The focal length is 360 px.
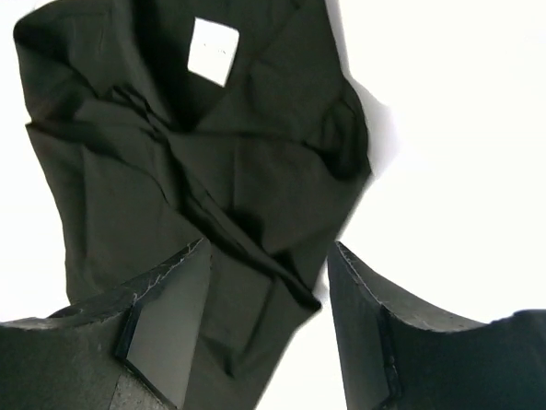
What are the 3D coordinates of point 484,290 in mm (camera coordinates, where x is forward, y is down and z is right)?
(206, 50, 123)

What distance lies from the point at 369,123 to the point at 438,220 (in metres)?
0.069

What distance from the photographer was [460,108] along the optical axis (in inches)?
7.03

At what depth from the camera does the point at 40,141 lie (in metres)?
0.313

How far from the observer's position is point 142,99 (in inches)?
10.82

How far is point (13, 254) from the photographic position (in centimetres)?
53.7

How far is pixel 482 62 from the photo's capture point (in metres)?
0.167

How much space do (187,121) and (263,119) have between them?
5.9 cm

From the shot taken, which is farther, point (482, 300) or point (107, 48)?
point (107, 48)

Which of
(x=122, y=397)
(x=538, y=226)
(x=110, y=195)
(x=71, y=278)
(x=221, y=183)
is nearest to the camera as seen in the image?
(x=122, y=397)

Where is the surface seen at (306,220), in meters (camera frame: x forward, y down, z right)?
(0.240, 0.010, 0.022)

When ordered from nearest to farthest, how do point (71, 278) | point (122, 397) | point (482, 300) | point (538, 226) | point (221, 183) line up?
point (122, 397), point (538, 226), point (482, 300), point (221, 183), point (71, 278)

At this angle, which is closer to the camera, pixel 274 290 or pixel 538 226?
pixel 538 226

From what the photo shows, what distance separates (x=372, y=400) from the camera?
77 mm

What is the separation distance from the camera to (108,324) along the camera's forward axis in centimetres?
6.6

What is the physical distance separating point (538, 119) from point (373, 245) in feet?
0.367

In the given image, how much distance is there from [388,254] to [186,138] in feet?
0.500

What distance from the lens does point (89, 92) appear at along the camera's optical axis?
0.301 meters

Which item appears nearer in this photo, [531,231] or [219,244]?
[531,231]

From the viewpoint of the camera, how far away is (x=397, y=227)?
21.9cm

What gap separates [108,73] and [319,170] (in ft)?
0.626

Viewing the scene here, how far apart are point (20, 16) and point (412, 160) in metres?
0.347

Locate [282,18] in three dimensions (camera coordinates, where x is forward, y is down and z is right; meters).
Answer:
(0.202, -0.105, 0.005)
